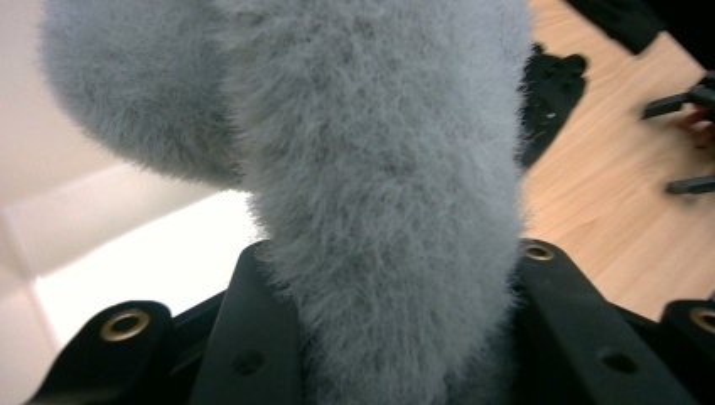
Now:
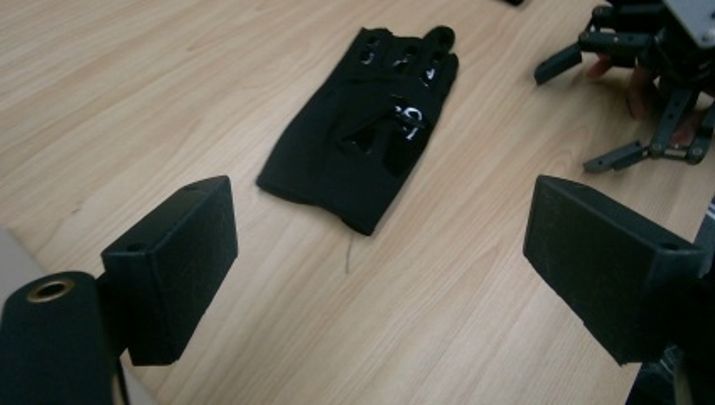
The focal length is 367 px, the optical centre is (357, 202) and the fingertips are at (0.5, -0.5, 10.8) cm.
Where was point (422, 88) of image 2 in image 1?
[559, 95]
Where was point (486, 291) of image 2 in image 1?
[582, 247]
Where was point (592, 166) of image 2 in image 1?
[675, 185]
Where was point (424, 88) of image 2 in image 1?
[560, 95]
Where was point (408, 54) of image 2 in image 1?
[553, 68]
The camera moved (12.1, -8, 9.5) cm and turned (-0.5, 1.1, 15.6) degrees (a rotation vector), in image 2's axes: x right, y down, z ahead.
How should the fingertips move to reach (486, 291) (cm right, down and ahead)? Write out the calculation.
In image 1: (582, 247)
Lens distortion: small
Without the rotation = (582, 247) rotated by (0.5, -1.1, -15.6) degrees = (576, 183)
Parallax in y = 183 − 291 = -108 px
Pixels from centre = 183 − 202 = -19 px
Depth = (focal length × move down − pixels from centre × move ahead) ÷ parallax = (367 × (-8) − (-19) × 9.5) ÷ (-108) = (-2936 − (-180.5)) ÷ (-108) = -2755.5 ÷ (-108) = 25.5 cm
Right of the camera = (x − centre x) × depth ÷ focal length = (486 − 357) × 25.5 ÷ 367 = 9.0 cm
Down from the camera = (y − centre y) × depth ÷ focal length = (291 − 202) × 25.5 ÷ 367 = 6.2 cm
From the fingertips = (right, down, depth) − fingertips = (9.0, 6.2, 25.5) − (0.5, -0.5, 10.8) = (8.5, 6.7, 14.7) cm
If I closed now, would that point be between the fingertips? no
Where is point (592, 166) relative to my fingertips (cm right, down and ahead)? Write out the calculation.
In image 1: (675, 185)
Lens distortion: small
Without the rotation = (675, 185) rotated by (0.5, -1.1, -15.6) degrees = (647, 99)
Parallax in y = 99 − 166 = -67 px
Pixels from centre = 99 − 202 = -103 px
Depth = (focal length × move down − pixels from centre × move ahead) ÷ parallax = (367 × (-8) − (-103) × 9.5) ÷ (-67) = (-2936 − (-978.5)) ÷ (-67) = -1957.5 ÷ (-67) = 29.2 cm
Right of the camera = (x − centre x) × depth ÷ focal length = (592 − 357) × 29.2 ÷ 367 = 18.7 cm
Down from the camera = (y − centre y) × depth ÷ focal length = (166 − 202) × 29.2 ÷ 367 = -2.9 cm
From the fingertips = (right, down, depth) − fingertips = (18.7, -2.9, 29.2) − (0.5, -0.5, 10.8) = (18.2, -2.4, 18.4) cm
If I closed now, would that point be between the fingertips? no
